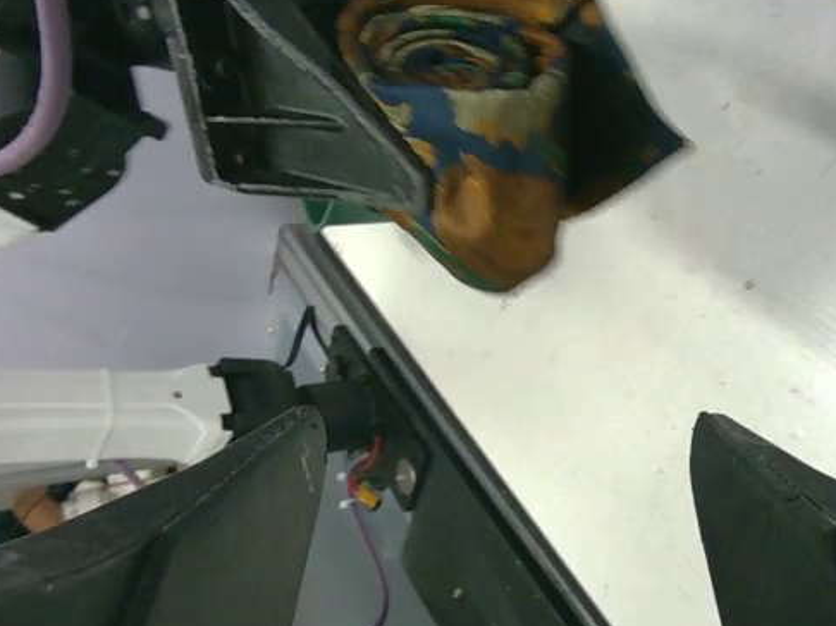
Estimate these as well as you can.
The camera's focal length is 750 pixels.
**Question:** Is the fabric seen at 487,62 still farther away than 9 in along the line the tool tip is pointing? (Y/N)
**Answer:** N

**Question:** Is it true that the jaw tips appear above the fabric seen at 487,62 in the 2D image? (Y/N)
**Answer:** N

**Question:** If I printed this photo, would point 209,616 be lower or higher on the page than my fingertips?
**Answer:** lower

